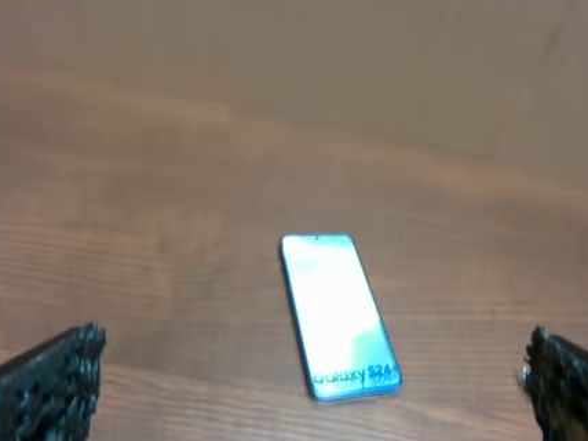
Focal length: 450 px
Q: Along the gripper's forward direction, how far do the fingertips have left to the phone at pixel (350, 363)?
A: 18.6 centimeters from the fingertips.
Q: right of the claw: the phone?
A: yes
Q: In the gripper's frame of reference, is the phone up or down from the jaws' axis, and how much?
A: Jog 20.1 centimeters down.
